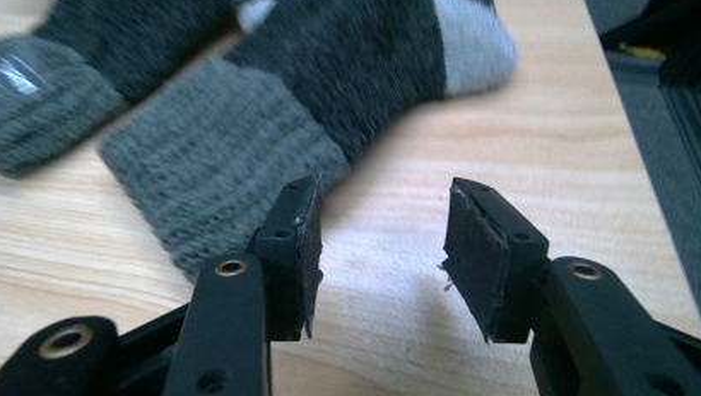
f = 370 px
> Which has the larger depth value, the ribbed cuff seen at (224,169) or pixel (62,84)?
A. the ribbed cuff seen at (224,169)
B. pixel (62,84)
B.
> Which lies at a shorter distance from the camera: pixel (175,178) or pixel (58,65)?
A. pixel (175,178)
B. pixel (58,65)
A.
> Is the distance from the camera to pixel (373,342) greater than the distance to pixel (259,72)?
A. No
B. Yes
A.
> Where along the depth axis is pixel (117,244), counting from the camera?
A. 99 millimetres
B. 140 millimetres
B.
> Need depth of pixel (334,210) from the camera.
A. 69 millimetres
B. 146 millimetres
B.
